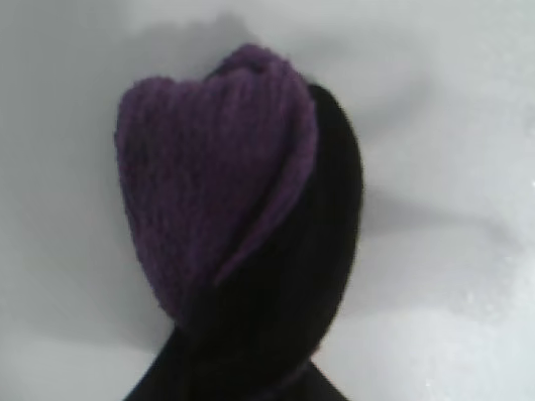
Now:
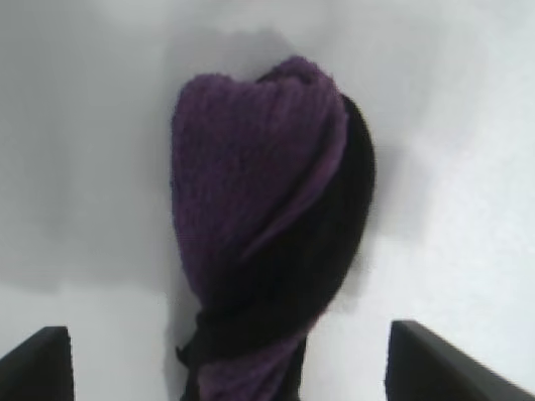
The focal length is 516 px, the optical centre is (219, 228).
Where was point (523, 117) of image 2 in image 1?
out of view
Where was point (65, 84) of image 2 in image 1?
[72, 105]
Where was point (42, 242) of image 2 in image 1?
[60, 284]
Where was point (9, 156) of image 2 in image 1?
[16, 191]
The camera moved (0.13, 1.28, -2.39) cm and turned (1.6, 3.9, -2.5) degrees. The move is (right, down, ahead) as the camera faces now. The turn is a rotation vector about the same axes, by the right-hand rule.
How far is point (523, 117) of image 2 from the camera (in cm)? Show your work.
Same point in image 1: out of view, so can't triangulate
Depth by eye ≈ 14.0 cm
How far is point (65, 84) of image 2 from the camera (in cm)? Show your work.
Same point in image 1: (72, 105)
Lens distortion: small
Corrected for the turn = (72, 105) rotated by (-1.6, -3.9, 2.5) degrees = (40, 110)
Disparity in y = 110 − 84 = 26 px
Pixels from centre = 110 − 228 = -118 px
Depth = (focal length × move down − pixels from centre × move ahead) ÷ disparity = (516 × 1.28 − (-118) × (-2.39)) ÷ 26 = (660.48 − 282.02) ÷ 26 = 378.46 ÷ 26 = 14.6 cm
